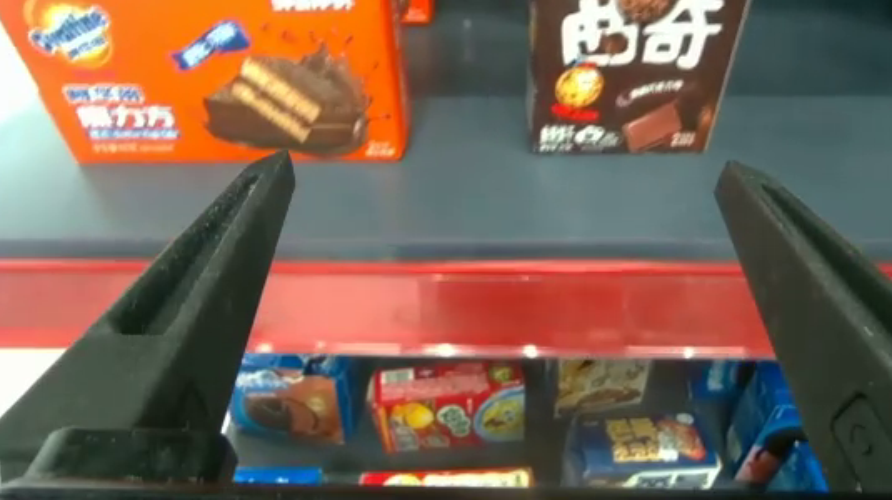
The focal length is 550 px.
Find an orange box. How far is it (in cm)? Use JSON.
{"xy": [207, 47], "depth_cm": 24.1}
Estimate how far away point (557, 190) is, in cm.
25.8
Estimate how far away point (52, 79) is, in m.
0.258
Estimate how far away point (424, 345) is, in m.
0.233
